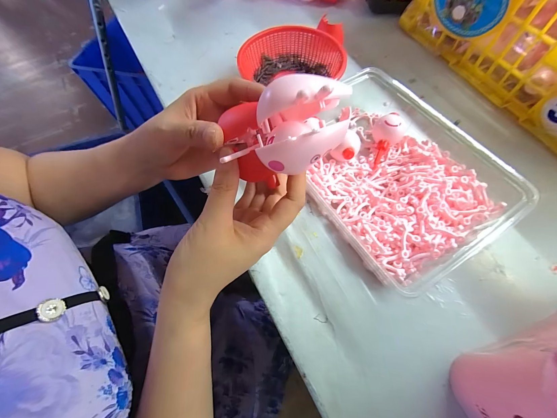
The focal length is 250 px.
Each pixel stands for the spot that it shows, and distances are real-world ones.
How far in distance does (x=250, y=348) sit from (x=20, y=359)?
288 mm

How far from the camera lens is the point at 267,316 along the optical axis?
0.457 meters

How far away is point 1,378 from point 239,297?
35.4cm

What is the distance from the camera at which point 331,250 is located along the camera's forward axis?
9.76 inches

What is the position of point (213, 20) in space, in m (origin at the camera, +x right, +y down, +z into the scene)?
(-0.119, -0.344, 0.451)

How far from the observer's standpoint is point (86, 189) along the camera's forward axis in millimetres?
276

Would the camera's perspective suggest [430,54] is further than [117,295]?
Yes

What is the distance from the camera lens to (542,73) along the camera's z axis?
0.285 metres

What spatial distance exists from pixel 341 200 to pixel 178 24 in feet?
1.499

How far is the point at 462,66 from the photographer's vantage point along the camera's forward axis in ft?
1.175

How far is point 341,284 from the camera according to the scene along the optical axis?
233mm

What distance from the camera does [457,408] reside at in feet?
0.620

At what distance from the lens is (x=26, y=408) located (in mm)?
149

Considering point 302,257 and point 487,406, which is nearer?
point 487,406

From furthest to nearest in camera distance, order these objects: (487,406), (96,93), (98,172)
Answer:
(96,93)
(98,172)
(487,406)

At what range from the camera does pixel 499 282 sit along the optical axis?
231 millimetres

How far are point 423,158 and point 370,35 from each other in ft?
1.050

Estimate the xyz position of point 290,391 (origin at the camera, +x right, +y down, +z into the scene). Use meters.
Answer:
(0.042, 0.654, 0.890)

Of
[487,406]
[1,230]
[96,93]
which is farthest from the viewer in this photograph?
[96,93]

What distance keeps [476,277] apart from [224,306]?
0.365m

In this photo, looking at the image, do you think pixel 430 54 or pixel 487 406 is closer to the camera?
pixel 487 406

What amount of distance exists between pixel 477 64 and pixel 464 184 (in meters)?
0.226

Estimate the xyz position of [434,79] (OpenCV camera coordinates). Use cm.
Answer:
(22.7, -18.8, 35.9)
